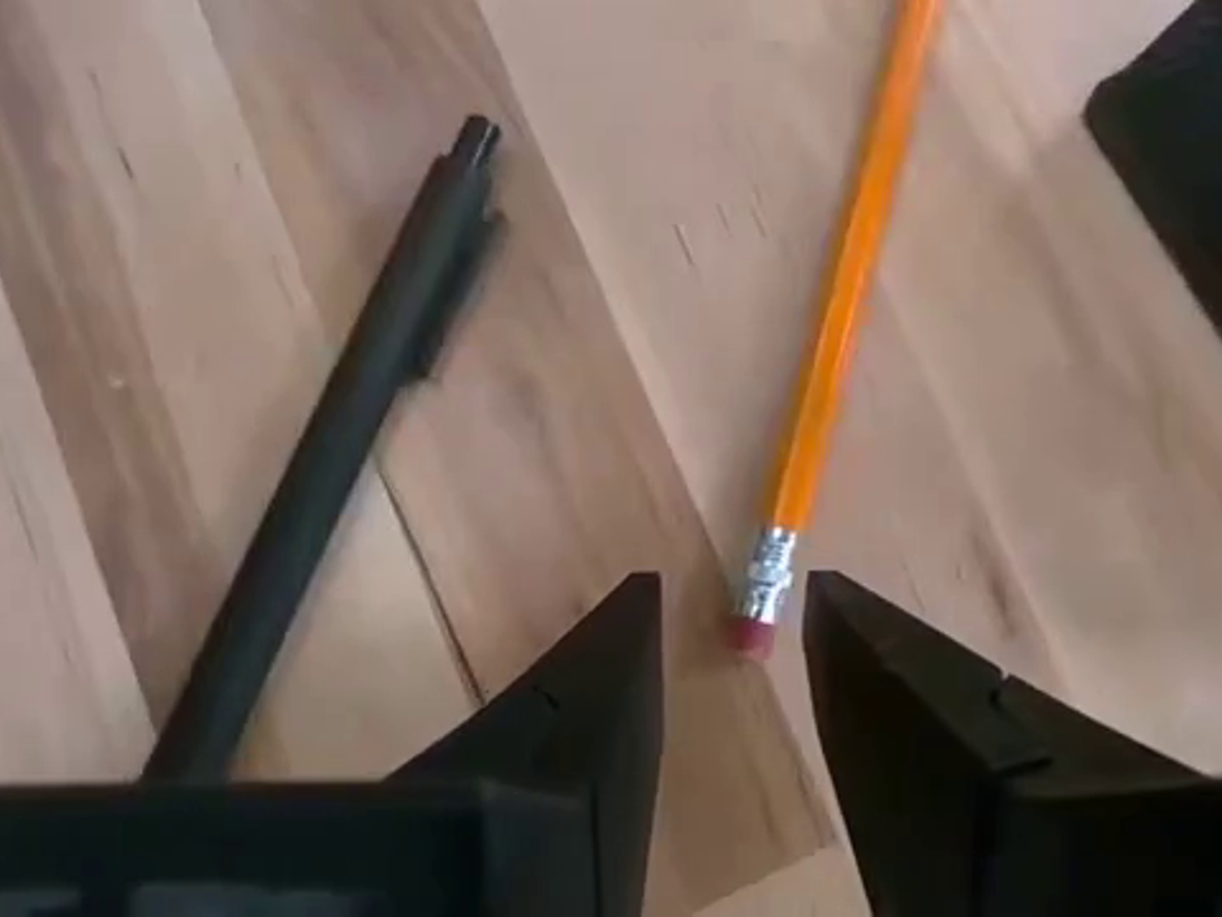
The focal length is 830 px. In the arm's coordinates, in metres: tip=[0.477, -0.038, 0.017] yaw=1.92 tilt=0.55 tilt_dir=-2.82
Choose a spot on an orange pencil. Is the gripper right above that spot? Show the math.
Orange pencil: pixel (910, 80)
Where the gripper would land: (736, 604)
Offset right in the image: about 0.030 m
Offset up in the image: about 0.087 m
Image right, in the arm's axes = (cos(yaw), sin(yaw)) = (cos(1.92), sin(1.92)) = (-0.342, 0.940)
Image up, in the arm's axes = (-sin(yaw), cos(yaw)) = (-0.940, -0.342)
Move = offset right * image right + offset up * image up = 0.030 * (-0.342, 0.940) + 0.087 * (-0.940, -0.342) = (-0.092, -0.002) m
Goal = tip + move = (0.477, -0.038) + (-0.092, -0.002) = (0.385, -0.040) m
Distance to move = sqrt((-0.092)^2 + (-0.002)^2) = 0.092 m
Lined up (within 0.02 m)? 0.092 >= 0.02, so no
